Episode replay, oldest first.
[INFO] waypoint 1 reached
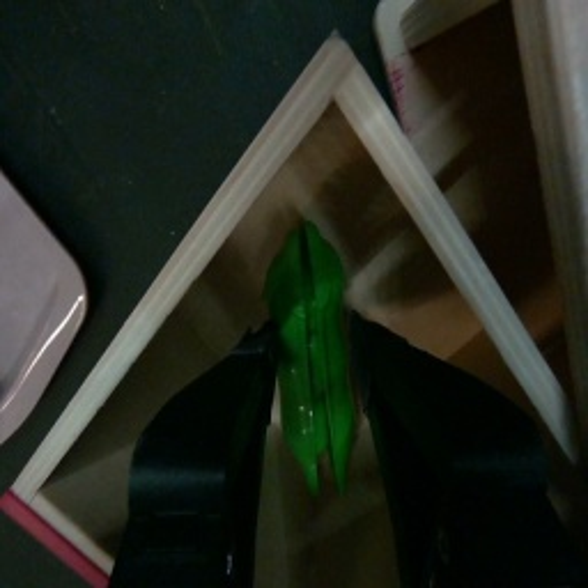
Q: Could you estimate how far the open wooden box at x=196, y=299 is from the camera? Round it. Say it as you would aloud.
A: sixteen centimetres
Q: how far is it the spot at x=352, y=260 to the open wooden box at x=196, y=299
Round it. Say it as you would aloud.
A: seven centimetres
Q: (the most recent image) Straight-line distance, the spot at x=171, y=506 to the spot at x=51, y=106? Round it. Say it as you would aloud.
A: thirteen centimetres
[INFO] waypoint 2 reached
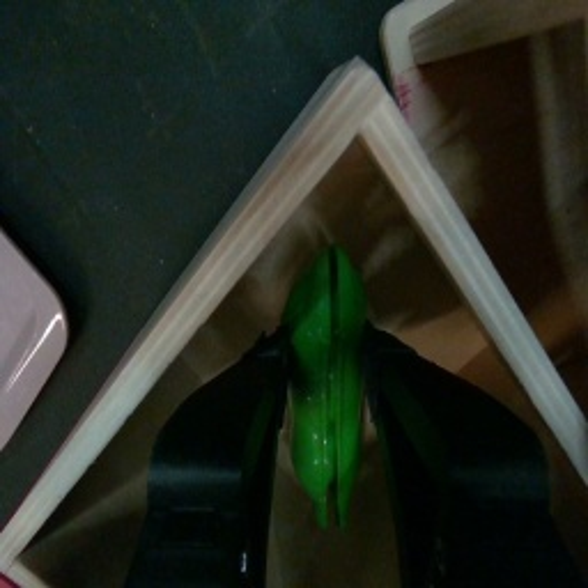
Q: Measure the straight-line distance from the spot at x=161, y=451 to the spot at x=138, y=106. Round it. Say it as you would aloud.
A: nine centimetres
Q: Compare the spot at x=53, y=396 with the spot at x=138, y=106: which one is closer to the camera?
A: the spot at x=138, y=106
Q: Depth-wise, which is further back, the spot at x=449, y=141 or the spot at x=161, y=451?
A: the spot at x=449, y=141
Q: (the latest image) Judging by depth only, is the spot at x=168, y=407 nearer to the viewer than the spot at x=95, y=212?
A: no
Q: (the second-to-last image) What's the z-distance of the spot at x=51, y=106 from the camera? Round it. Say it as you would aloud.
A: fourteen centimetres
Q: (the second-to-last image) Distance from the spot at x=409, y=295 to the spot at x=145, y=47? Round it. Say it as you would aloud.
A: thirteen centimetres
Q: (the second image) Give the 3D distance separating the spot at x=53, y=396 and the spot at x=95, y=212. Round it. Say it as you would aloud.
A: seven centimetres
